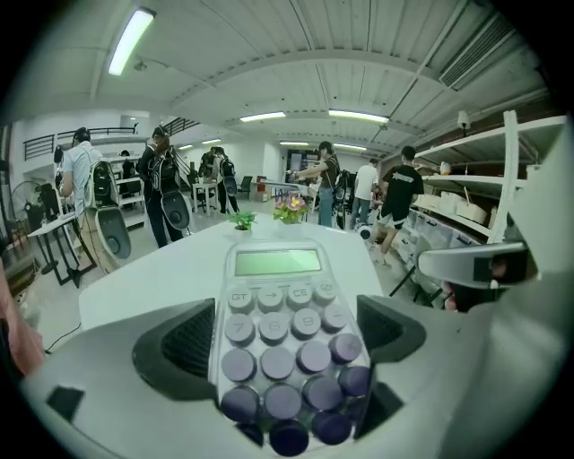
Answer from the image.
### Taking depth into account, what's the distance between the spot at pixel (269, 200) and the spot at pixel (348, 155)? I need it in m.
about 4.02 m

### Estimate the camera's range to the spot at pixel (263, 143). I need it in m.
about 4.60 m

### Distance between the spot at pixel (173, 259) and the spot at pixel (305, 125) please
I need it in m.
about 5.06 m

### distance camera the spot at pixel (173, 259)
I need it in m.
about 0.29 m

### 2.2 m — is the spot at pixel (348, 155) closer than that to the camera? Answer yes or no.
no

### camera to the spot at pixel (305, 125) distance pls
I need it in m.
about 3.76 m

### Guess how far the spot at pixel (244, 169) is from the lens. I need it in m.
about 5.18 m

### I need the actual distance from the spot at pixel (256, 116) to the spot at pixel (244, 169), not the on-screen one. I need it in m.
about 2.69 m

